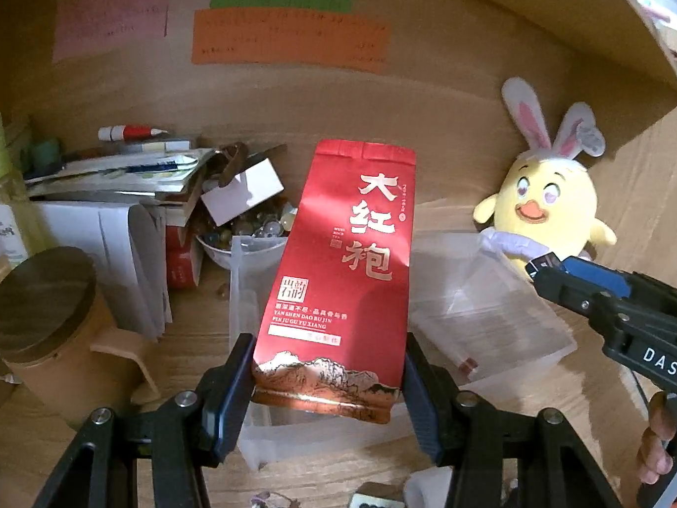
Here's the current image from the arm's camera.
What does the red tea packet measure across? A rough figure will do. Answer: 2 inches.
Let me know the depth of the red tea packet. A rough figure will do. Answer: 4 inches.
